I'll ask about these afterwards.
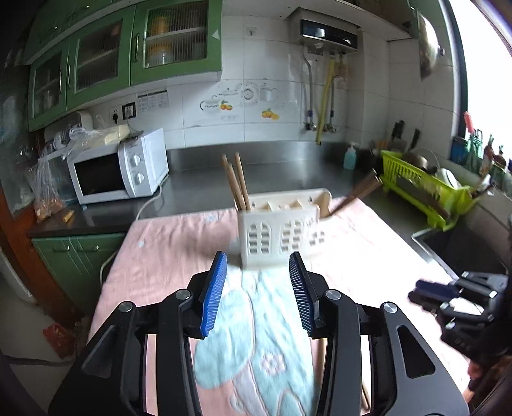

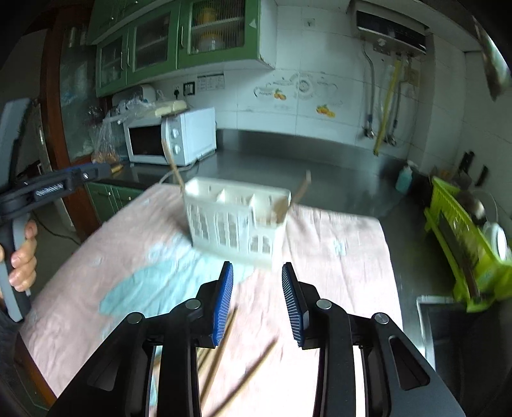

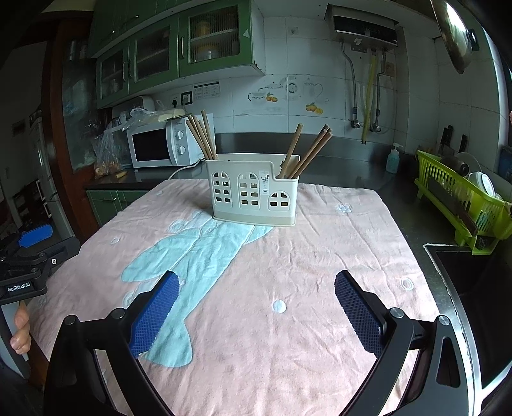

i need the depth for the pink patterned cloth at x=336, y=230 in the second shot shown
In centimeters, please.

The pink patterned cloth at x=336, y=230 in the second shot shown is at a depth of 48.8 centimeters.

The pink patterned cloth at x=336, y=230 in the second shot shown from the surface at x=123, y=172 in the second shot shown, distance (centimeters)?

The distance from the pink patterned cloth at x=336, y=230 in the second shot shown to the surface at x=123, y=172 in the second shot shown is 102.4 centimeters.

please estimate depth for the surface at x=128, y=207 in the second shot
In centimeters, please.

In camera coordinates, the surface at x=128, y=207 in the second shot has a depth of 55.1 centimeters.

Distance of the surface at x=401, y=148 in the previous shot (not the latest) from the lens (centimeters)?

The surface at x=401, y=148 in the previous shot (not the latest) is at a depth of 79.3 centimeters.

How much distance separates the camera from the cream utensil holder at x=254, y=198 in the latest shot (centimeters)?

The range from the camera to the cream utensil holder at x=254, y=198 in the latest shot is 40.9 centimeters.

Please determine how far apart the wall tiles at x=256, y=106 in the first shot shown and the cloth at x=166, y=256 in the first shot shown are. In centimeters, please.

distance from the wall tiles at x=256, y=106 in the first shot shown to the cloth at x=166, y=256 in the first shot shown is roughly 89.3 centimeters

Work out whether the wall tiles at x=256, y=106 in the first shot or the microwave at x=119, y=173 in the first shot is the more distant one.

Of the two, the wall tiles at x=256, y=106 in the first shot and the microwave at x=119, y=173 in the first shot, the farther is the wall tiles.

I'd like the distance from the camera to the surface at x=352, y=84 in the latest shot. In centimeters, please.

From where the picture was taken, the surface at x=352, y=84 in the latest shot is about 81.6 centimeters away.

